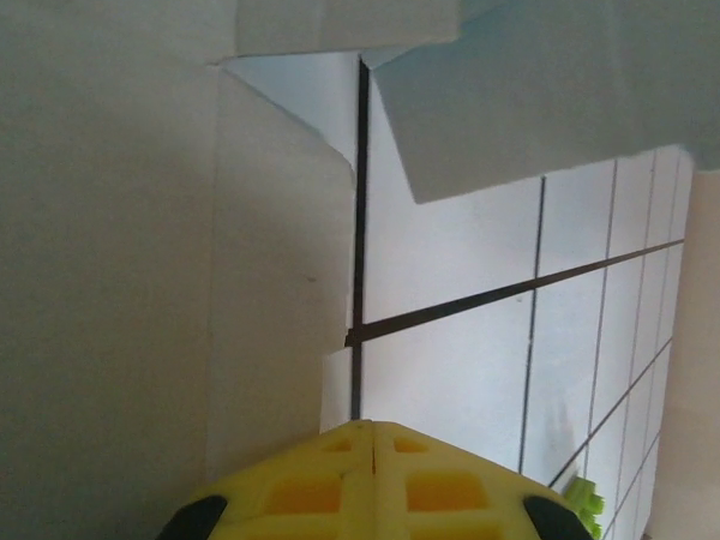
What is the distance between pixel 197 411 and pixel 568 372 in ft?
0.635

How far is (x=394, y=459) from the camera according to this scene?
0.074 meters

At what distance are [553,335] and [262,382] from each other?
152mm

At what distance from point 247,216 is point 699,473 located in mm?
623

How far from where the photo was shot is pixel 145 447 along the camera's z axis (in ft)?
0.223

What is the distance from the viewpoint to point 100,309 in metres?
0.061

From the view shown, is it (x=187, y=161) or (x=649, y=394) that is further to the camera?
(x=649, y=394)

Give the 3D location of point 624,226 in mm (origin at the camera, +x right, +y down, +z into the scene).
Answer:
(153, -25, 273)

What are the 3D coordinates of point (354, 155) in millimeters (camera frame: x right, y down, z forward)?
(-1, -23, 94)

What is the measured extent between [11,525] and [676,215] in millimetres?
489

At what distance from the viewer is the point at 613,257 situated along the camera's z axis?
262mm

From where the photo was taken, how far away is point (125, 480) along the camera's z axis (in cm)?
6.6

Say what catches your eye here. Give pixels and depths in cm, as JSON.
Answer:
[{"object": "box", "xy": [100, 283], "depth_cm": 6.1}]

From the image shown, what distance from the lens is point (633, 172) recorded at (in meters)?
0.274

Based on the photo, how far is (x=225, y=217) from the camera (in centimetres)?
7.4

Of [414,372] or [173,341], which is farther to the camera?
[414,372]

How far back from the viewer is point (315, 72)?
0.276ft

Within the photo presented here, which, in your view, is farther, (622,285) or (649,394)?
(649,394)
